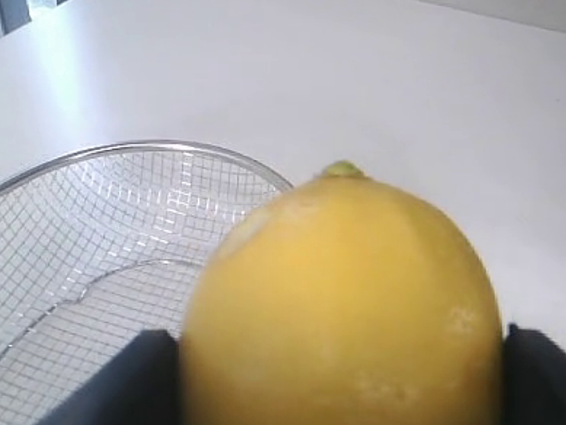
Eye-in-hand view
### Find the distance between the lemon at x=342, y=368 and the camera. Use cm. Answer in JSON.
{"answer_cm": 9.9}

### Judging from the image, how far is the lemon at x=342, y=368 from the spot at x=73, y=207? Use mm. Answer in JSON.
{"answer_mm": 356}

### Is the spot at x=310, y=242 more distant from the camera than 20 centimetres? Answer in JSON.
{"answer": false}

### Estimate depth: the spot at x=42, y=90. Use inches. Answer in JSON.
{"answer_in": 23.3}

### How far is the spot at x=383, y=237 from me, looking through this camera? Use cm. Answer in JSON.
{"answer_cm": 10.7}

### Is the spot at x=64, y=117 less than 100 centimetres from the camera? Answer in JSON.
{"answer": true}

